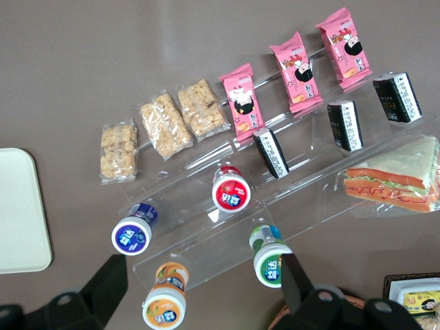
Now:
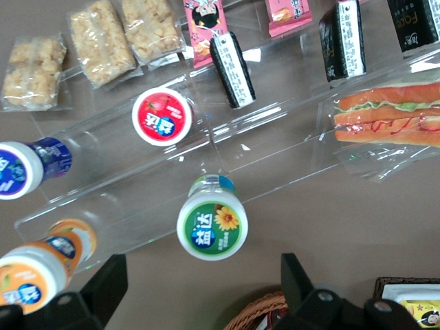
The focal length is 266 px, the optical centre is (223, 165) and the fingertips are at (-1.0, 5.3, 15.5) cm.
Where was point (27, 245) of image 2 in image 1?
[161, 287]
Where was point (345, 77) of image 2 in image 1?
[349, 150]
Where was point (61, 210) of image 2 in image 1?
[163, 256]
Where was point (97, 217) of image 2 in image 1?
[188, 259]
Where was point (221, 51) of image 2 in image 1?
[264, 143]
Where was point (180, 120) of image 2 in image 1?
[243, 195]
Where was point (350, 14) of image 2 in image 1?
[349, 111]
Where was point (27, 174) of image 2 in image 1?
[146, 238]
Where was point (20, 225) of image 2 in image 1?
[136, 268]
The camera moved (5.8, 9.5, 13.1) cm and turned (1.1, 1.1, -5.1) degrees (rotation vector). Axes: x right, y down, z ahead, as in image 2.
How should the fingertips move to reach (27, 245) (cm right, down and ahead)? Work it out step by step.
Match in image 1: (161, 287)
Lens distortion: small
With the camera's turn undone = (161, 287) rotated by (-1.1, -1.1, 5.1) degrees = (144, 288)
Parallax in x = 144 - 27 = 117 px
Pixels from centre = 144 - 223 = -79 px
Depth = (focal length · move right - pixels from centre · move ahead) / parallax = (266 · 5.8 - (-79) · 13.1) / 117 = (1542.8 - (-1034.9)) / 117 = 2577.7 / 117 = 22.0 cm
Right of the camera ≈ -16.4 cm
Down from the camera ≈ 6.7 cm
Offset = (right, down, depth) - fingertips = (-16.4, 6.7, 22.0) - (-1.0, 5.3, 15.5) = (-15.4, 1.4, 6.5) cm
Is that point where the fingertips would close? no
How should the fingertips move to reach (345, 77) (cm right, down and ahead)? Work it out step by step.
Match in image 1: (349, 150)
Lens distortion: small
With the camera's turn undone = (349, 150) rotated by (-1.1, -1.1, 5.1) degrees = (343, 166)
Parallax in y = 166 - 77 = 89 px
Pixels from centre = 166 - 165 = 1 px
Depth = (focal length · move down - pixels from centre · move ahead) / parallax = (266 · 9.5 - 1 · 13.1) / 89 = (2527 - 13.1) / 89 = 2513.9 / 89 = 28.2 cm
Right of the camera ≈ 13.2 cm
Down from the camera ≈ -9.5 cm
Offset = (right, down, depth) - fingertips = (13.2, -9.5, 28.2) - (-1.0, 5.3, 15.5) = (14.2, -14.8, 12.7) cm
Is that point where the fingertips would close? no
